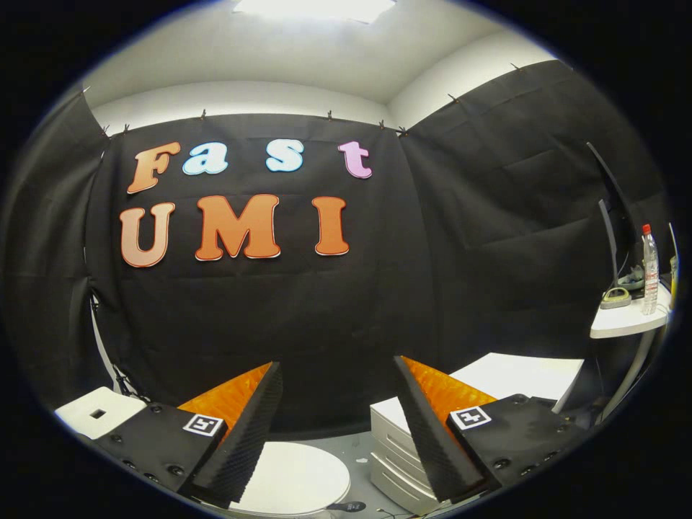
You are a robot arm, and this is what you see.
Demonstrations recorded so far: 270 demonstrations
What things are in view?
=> There are colourful letters on a black curtain, two gripper fingers, white furniture, a round white surface and a bottle with a red cap.
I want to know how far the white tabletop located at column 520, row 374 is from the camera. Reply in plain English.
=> The camera's distance to the white tabletop located at column 520, row 374 comes out to 45.3 cm.
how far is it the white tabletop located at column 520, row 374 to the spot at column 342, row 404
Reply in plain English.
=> Between the white tabletop located at column 520, row 374 and the spot at column 342, row 404, the distance is 99.9 cm.
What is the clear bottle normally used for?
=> Holding a drink
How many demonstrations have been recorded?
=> 270 demonstrations
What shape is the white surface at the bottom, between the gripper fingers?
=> It is round.
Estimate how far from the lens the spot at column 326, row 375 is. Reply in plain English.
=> Looking through the camera, the spot at column 326, row 375 is about 108.6 cm away.
